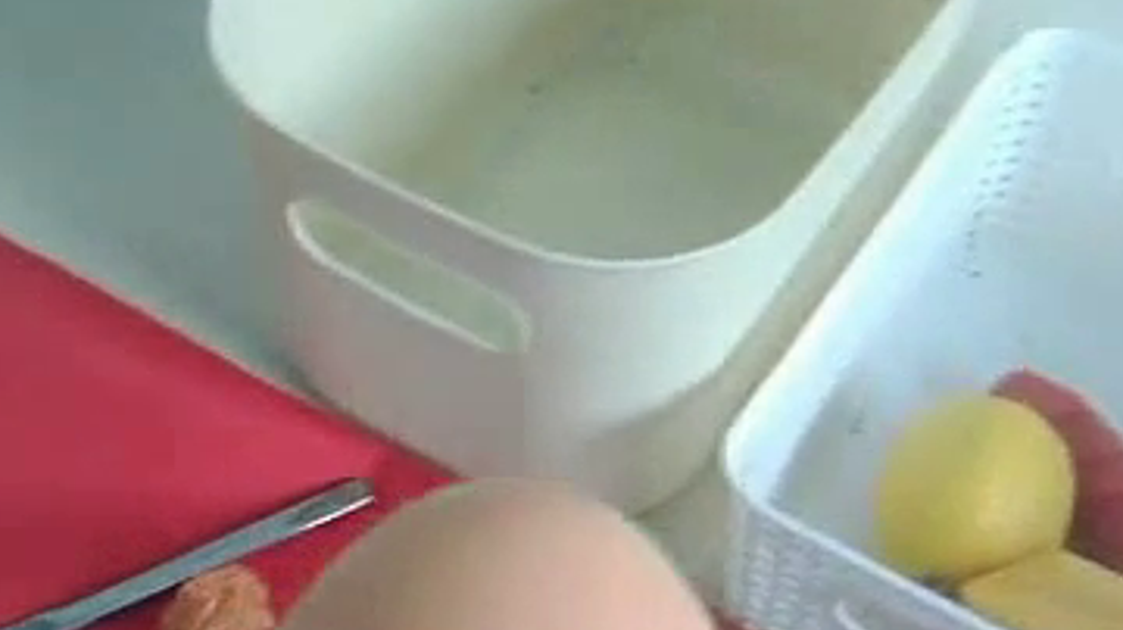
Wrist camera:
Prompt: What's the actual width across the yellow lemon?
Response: I'd say 56 mm.

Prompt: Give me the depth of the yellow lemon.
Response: Close to 443 mm.

